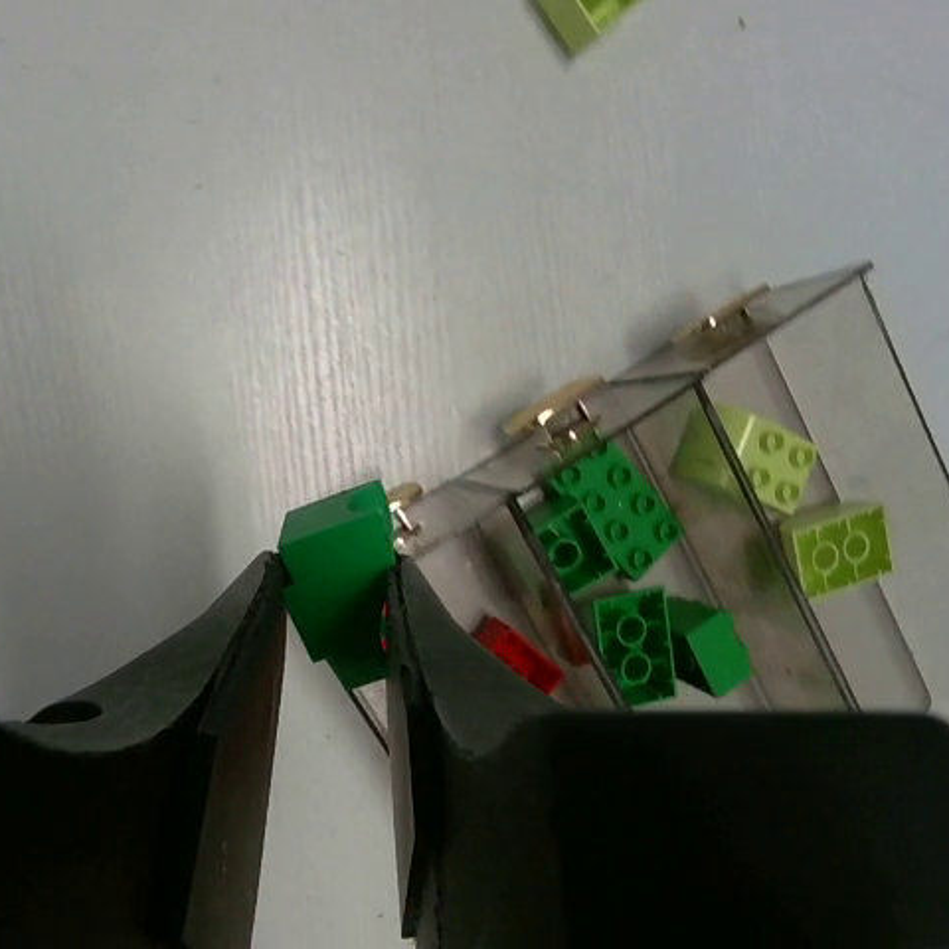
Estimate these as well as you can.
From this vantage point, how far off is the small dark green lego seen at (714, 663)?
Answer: 31 cm
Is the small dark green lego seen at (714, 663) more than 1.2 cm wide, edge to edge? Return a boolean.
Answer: true
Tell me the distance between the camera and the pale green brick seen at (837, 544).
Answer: 33 cm
